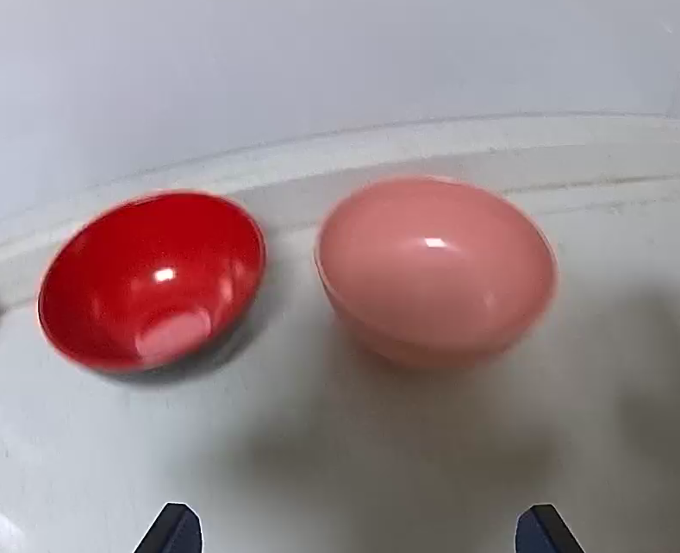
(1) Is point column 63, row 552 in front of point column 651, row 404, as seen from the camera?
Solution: Yes.
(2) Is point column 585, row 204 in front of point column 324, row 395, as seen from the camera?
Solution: No.
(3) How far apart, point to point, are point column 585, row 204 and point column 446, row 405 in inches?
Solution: 8.8
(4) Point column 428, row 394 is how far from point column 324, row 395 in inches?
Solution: 2.2
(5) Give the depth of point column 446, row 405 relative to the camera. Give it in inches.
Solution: 10.4
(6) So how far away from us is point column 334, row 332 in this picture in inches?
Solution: 11.7
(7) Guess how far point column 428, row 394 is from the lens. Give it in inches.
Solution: 10.6
